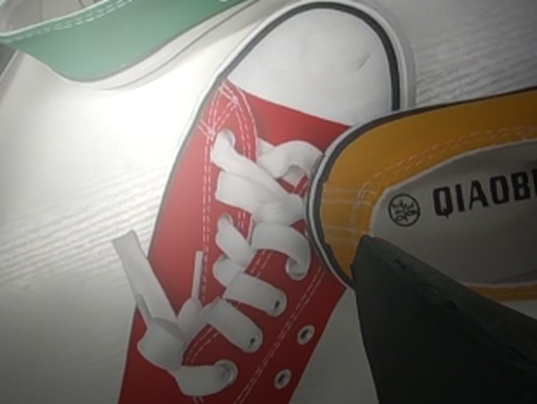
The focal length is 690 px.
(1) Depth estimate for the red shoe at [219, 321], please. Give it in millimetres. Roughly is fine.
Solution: 236 mm
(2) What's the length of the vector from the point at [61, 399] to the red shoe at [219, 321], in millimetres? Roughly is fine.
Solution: 128 mm
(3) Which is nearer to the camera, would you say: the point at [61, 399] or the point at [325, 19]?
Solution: The point at [325, 19]
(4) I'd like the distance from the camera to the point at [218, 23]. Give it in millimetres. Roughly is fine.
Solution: 295 mm
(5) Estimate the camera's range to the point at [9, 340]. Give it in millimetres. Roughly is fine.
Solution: 324 mm
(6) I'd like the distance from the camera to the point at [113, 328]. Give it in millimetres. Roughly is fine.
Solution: 316 mm
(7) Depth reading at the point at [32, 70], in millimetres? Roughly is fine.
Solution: 319 mm
